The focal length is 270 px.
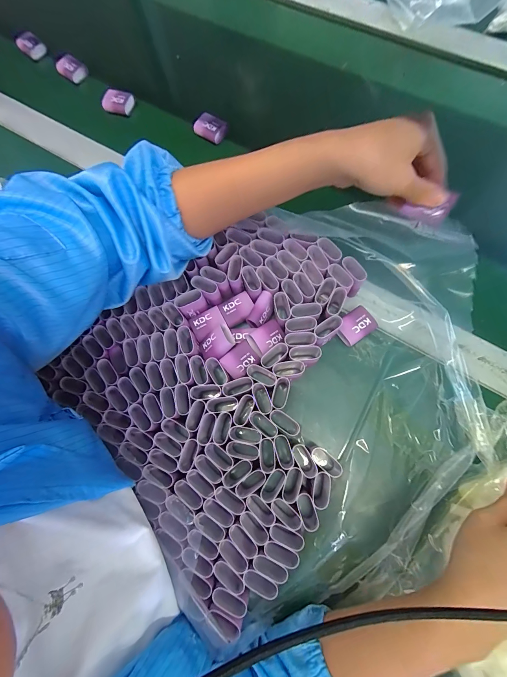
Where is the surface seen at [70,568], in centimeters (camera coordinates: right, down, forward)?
(-12.9, 16.4, 17.7)

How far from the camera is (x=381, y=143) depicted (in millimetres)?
249

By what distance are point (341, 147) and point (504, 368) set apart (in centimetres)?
29.8

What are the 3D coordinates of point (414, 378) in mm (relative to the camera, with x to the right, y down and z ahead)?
(183, 48, 305)

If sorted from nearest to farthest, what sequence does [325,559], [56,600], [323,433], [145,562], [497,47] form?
[56,600] < [145,562] < [325,559] < [323,433] < [497,47]

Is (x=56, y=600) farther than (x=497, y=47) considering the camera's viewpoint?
No

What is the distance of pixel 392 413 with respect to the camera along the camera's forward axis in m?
0.295

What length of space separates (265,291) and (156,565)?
0.959 feet

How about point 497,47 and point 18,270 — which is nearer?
point 18,270

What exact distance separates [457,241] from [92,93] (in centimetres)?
67.8

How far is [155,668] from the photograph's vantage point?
17.2cm

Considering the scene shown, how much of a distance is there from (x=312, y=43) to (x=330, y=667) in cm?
91.9

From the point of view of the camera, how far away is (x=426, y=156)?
27.7 centimetres

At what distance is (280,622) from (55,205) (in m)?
0.420

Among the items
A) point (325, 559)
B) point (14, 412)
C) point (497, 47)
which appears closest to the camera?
point (14, 412)

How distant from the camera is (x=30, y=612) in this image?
0.433 ft

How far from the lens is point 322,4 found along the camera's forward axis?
537mm

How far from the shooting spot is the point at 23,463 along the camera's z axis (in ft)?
0.533

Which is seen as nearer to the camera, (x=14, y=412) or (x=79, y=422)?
(x=14, y=412)

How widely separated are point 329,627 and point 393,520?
6.64 inches

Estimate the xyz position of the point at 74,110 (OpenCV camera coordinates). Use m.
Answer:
(-0.350, -0.438, 0.601)

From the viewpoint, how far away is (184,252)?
309 mm

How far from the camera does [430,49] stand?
19.42 inches
